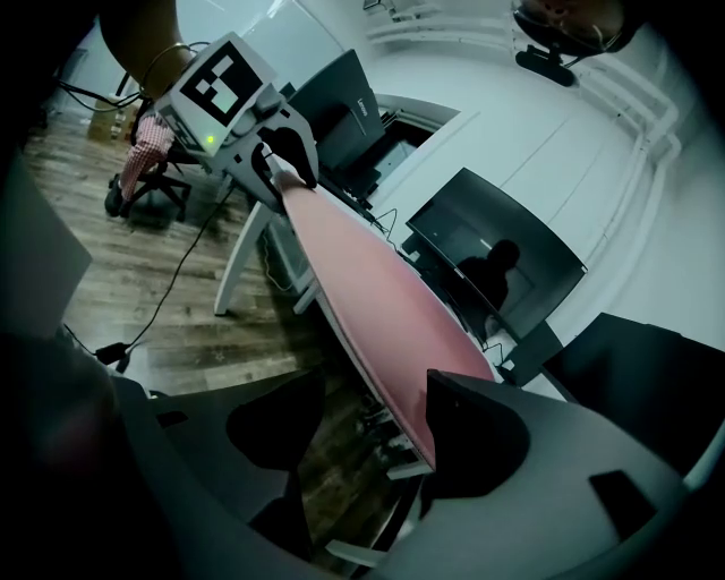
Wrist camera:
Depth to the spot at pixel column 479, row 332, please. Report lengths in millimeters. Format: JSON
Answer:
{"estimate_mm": 586}
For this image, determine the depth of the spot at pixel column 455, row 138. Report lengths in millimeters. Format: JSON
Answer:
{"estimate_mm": 801}
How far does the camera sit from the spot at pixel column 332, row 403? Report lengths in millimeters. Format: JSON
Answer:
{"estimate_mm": 818}
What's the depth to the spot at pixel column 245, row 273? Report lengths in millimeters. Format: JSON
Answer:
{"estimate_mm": 971}
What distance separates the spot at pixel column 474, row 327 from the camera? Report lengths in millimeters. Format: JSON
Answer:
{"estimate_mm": 600}
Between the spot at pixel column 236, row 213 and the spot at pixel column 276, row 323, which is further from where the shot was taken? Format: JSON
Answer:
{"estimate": "spot at pixel column 236, row 213"}
